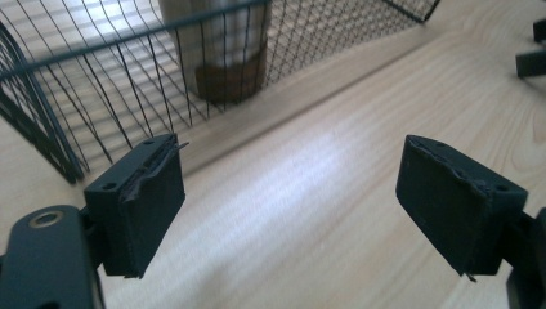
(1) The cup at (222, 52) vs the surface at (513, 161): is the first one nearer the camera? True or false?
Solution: true
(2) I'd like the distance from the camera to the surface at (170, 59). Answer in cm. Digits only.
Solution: 23.6
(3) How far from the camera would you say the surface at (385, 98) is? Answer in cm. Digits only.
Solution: 23.8
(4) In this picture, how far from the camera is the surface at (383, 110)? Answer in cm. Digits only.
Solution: 22.9
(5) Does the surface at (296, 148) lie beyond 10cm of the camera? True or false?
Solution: true
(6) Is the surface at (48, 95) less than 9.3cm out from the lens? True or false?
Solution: false
